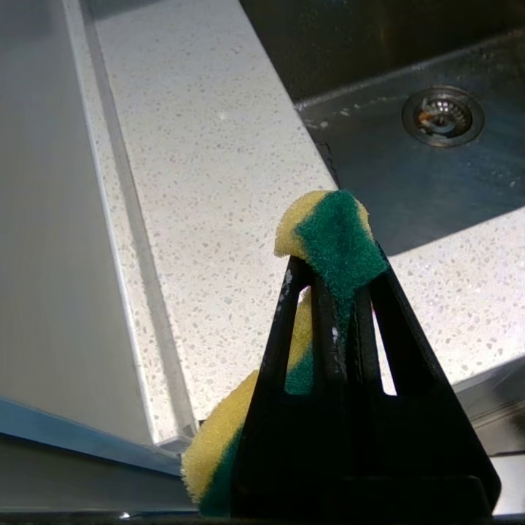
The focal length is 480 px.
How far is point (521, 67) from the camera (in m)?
0.713
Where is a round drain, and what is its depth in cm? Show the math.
Pixel: (443, 115)
Edge pixels: (402, 116), (483, 116)
Span in pixels = 483 - 402 = 81 px
Actual span ≈ 11.4 cm
Depth = focal length × actual span / span in pixels = 480 × 11.4 / 81 = 67.6 cm
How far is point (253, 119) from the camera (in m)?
0.428
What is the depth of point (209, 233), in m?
0.369
